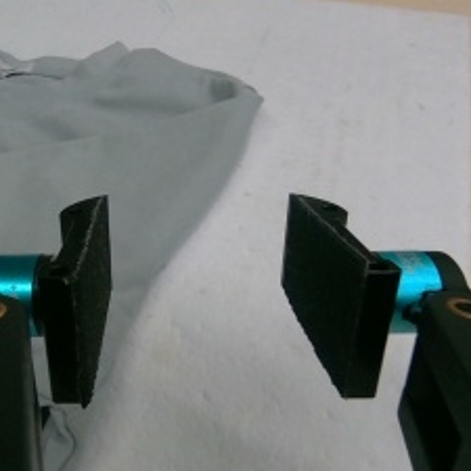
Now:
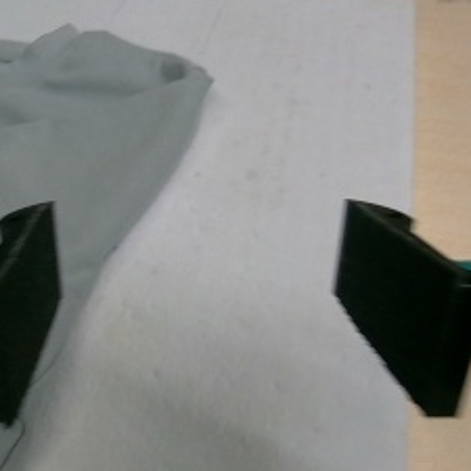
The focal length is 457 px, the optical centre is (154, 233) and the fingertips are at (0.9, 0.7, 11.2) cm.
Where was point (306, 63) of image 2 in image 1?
[357, 83]
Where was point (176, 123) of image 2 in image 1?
[225, 142]
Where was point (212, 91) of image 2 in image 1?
[262, 110]
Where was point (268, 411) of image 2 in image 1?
[320, 440]
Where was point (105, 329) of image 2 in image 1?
[154, 348]
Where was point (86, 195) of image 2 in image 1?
[136, 212]
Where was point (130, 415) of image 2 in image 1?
[180, 437]
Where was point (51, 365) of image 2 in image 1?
[102, 382]
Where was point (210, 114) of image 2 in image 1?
[259, 133]
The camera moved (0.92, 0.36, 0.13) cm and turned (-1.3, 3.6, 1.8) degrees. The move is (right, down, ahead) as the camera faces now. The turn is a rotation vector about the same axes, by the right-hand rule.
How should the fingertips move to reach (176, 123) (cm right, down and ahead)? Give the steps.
In image 1: (225, 142)
Lens distortion: small
Corrected for the turn = (225, 142) rotated by (1.3, -3.6, -1.8) degrees = (193, 130)
Parallax in x = 193 − 176 = 17 px
Pixels from centre = 193 − 154 = 39 px
Depth = (focal length × move right − pixels from centre × move ahead) / parallax = (457 × 0.92 − 39 × 0.13) / 17 = (420.44 − 5.07) / 17 = 415.37 / 17 = 24.4 cm
Right of the camera = (x − centre x) × depth / focal length = (176 − 154) × 24.4 / 457 = 1.2 cm
Down from the camera = (y − centre y) × depth / focal length = (123 − 233) × 24.4 / 457 = -5.9 cm
From the fingertips = (right, down, depth) − fingertips = (1.2, -5.9, 24.4) − (0.9, 0.7, 11.2) = (0.3, -6.6, 13.2) cm
Between the fingers? no
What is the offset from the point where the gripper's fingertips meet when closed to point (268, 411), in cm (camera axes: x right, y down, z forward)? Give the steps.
In image 1: (320, 440)
Lens distortion: small
Corrected for the turn = (320, 440) rotated by (1.3, -3.6, -1.8) degrees = (293, 419)
Parallax in x = 293 − 268 = 25 px
Pixels from centre = 293 − 154 = 139 px
Depth = (focal length × move right − pixels from centre × move ahead) / parallax = (457 × 0.92 − 139 × 0.13) / 25 = (420.44 − 18.07) / 25 = 402.37 / 25 = 16.1 cm
Right of the camera = (x − centre x) × depth / focal length = (268 − 154) × 16.1 / 457 = 4.0 cm
Down from the camera = (y − centre y) × depth / focal length = (411 − 233) × 16.1 / 457 = 6.3 cm
From the fingertips = (right, down, depth) − fingertips = (4.0, 6.3, 16.1) − (0.9, 0.7, 11.2) = (3.1, 5.6, 4.9) cm
Between the fingers? no
